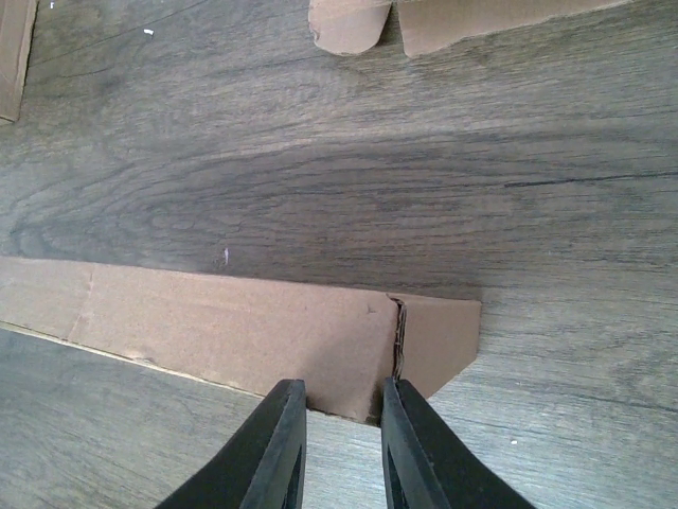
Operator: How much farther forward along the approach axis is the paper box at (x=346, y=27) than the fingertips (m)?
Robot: 0.227m.
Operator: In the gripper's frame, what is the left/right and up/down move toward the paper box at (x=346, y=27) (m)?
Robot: Right by 0.002m, then up by 0.092m.
